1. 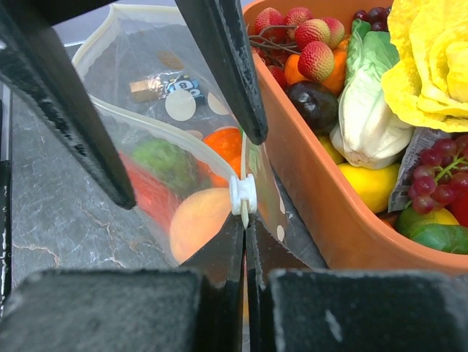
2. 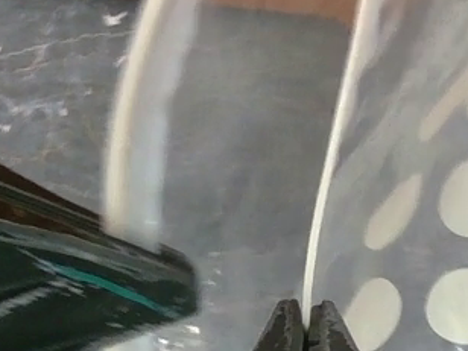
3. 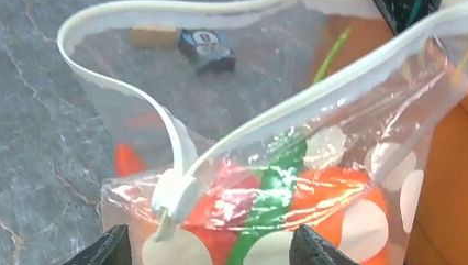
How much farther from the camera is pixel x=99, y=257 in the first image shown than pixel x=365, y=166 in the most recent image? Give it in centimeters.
19.4
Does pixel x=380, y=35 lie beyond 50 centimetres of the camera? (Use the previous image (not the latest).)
nope
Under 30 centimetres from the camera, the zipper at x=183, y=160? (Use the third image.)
yep
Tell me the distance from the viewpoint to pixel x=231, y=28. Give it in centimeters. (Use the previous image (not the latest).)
31.9
